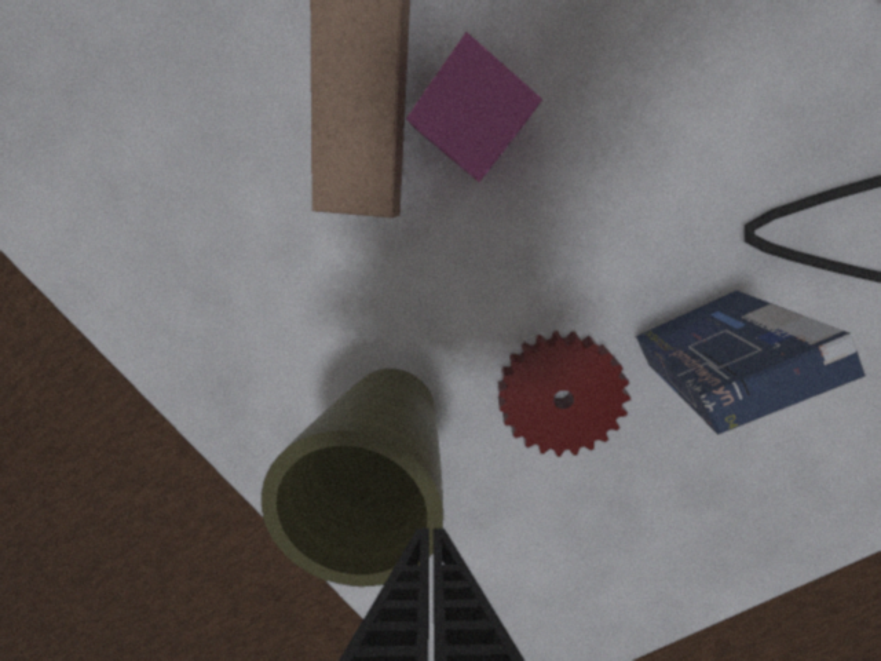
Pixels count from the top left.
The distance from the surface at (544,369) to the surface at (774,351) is 7.6 cm.
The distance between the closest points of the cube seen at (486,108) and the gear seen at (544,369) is 6.6 cm.
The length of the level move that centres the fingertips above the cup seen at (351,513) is 3.4 cm.
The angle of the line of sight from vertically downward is 18°.
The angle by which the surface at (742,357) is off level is 90°.
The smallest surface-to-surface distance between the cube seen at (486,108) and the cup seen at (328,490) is 8.0 cm.
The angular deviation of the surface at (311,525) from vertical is 6°.
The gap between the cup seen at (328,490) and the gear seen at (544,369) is 2.7 cm.
